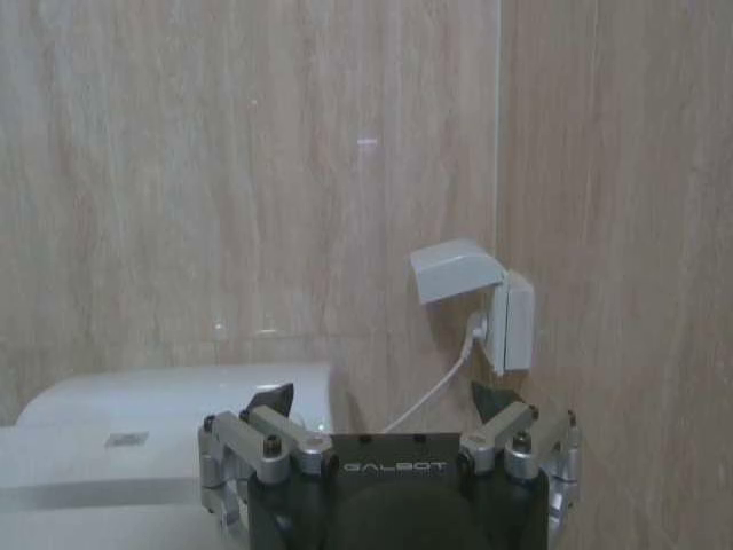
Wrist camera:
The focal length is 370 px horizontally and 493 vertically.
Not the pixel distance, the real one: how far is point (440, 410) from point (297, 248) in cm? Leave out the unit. 32.7
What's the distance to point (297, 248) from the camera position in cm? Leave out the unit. 61.8
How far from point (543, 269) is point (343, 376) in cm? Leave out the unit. 35.0
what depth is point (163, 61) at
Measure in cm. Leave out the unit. 57.4
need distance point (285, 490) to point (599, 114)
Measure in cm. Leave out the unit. 37.5
